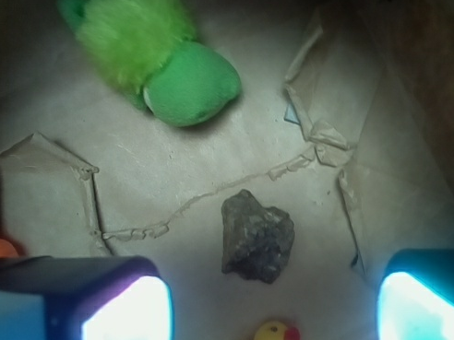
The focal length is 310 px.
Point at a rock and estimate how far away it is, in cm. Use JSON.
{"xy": [258, 234], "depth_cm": 12.0}
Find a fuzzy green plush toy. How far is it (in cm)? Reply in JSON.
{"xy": [134, 27], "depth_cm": 10.3}
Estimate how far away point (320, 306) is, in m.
0.144
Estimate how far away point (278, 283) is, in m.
0.143
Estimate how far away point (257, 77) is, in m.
0.144
